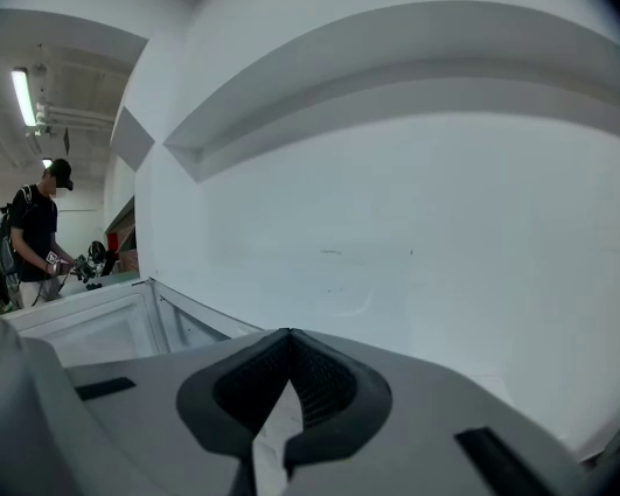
1. Can you measure point (329, 250) to point (396, 116)? In centimetres, please.
Roughly 33.8 cm
2. In terms of distance to the camera, which is greater: point (260, 190) or point (332, 126)?
Point (260, 190)
3. What's the distance to point (272, 130) from the camera position? In centimetres, please.
Roughly 44.6 cm
4. Camera distance of point (329, 250)? In centimetres, please.
Roughly 41.3 cm
5. depth from camera for point (304, 139)
In centimetres, please.
Roughly 41.0 cm
6. Which is nearer to the camera, would you say: point (396, 116) or point (144, 308)?
Point (144, 308)
